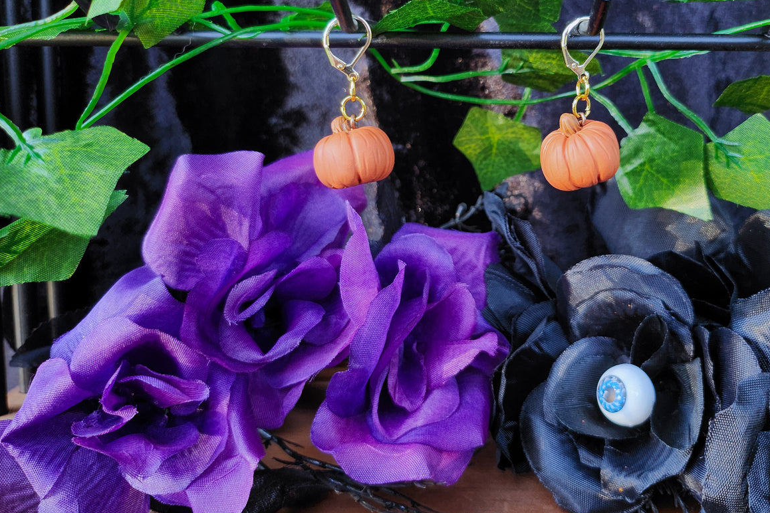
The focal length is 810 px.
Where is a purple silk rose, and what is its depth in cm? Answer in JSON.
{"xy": [257, 268], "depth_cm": 17.6}
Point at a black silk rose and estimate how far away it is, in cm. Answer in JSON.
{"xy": [569, 391], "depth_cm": 16.9}
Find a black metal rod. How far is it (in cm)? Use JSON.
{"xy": [500, 42], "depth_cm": 16.6}
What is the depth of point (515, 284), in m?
0.198
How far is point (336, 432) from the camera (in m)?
0.166
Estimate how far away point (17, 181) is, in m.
0.151
